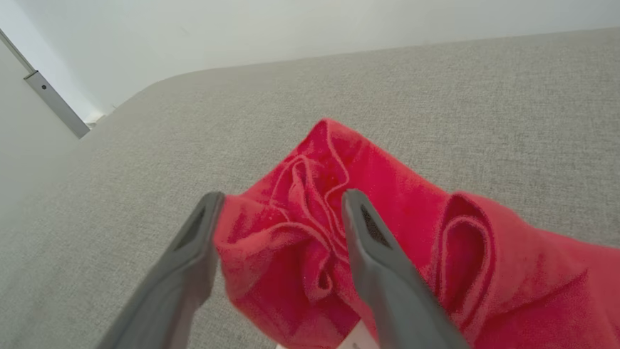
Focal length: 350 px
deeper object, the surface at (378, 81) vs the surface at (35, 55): the surface at (35, 55)
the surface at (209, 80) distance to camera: 47.8 centimetres
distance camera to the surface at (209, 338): 18.1 centimetres
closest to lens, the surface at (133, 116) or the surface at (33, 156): the surface at (133, 116)
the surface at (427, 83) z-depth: 27.5 centimetres
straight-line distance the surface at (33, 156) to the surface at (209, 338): 108.7 centimetres
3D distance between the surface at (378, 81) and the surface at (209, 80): 26.6 centimetres
